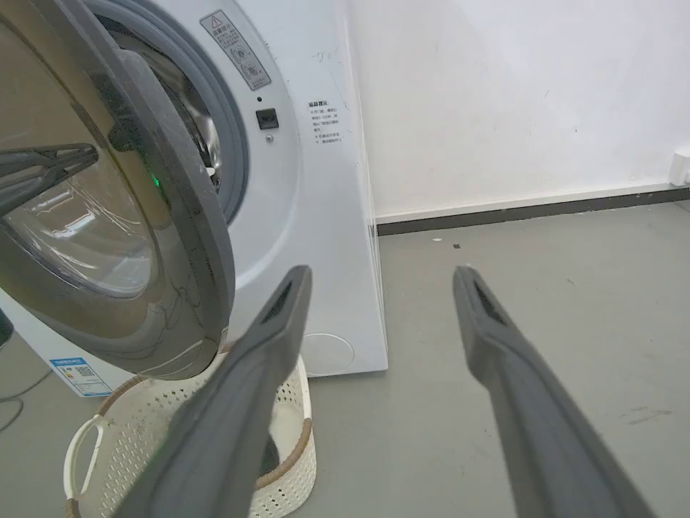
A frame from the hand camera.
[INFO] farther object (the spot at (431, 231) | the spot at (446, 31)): The spot at (431, 231)
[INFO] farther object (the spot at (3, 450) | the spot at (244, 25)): The spot at (3, 450)
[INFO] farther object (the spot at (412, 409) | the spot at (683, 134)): The spot at (683, 134)
